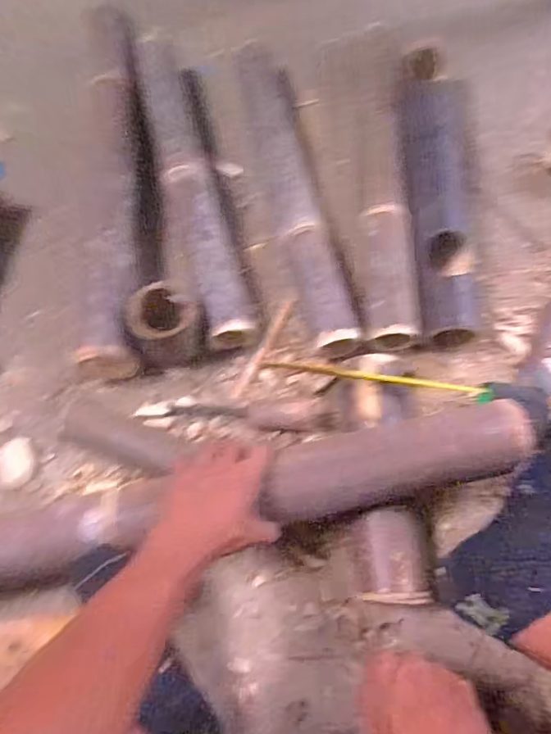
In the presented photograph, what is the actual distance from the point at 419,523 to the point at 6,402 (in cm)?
54.7

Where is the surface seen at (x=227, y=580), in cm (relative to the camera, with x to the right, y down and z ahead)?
(-5.5, 24.5, 59.8)

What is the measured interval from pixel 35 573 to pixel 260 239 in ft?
1.678

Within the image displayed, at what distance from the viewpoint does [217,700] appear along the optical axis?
1.814ft

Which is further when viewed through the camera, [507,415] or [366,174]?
[366,174]

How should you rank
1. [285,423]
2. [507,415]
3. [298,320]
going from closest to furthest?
[507,415], [285,423], [298,320]

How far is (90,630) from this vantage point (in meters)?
0.335

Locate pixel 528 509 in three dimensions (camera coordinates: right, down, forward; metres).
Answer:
(0.259, 0.147, 0.535)

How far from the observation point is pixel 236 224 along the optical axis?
779 millimetres

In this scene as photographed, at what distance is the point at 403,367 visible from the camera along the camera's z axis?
26.60 inches

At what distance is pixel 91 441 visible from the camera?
0.676m

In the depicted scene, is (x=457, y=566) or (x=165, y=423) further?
(x=165, y=423)

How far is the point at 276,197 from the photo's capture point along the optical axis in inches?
29.76

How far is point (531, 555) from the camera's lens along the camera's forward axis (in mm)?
523

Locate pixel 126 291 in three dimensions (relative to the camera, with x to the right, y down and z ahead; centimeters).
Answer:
(-19.7, -10.0, 69.1)

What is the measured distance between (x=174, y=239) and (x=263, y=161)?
0.189 meters

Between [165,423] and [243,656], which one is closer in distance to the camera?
[243,656]

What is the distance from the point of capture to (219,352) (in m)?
0.683

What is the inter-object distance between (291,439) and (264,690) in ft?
0.905

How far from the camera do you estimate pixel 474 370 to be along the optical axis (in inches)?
27.17

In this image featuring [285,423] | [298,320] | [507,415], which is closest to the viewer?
[507,415]

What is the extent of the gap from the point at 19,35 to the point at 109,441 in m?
0.896

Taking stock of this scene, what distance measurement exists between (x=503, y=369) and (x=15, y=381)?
65.4 cm
